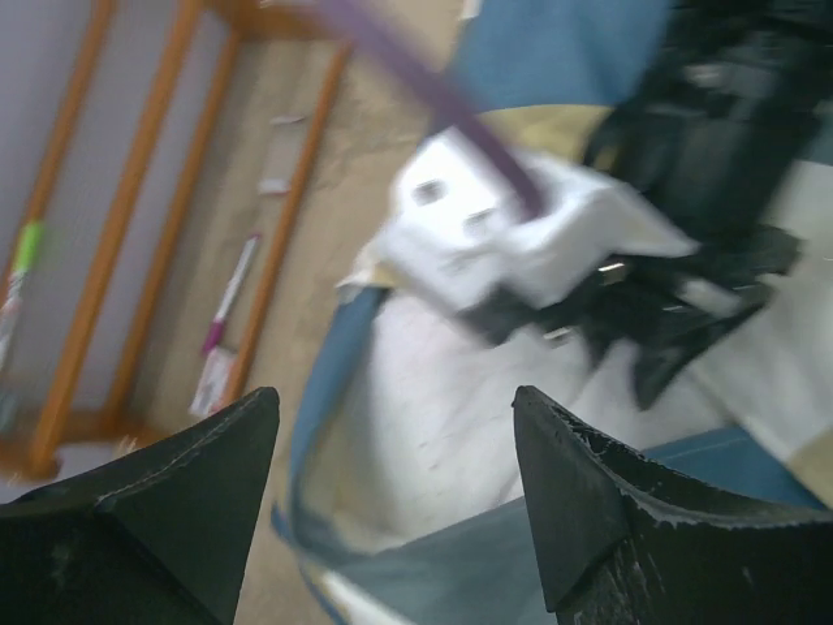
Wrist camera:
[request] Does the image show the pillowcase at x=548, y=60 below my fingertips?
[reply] Nope
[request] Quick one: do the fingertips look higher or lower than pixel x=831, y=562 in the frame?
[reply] Higher
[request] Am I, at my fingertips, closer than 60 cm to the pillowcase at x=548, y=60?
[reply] Yep
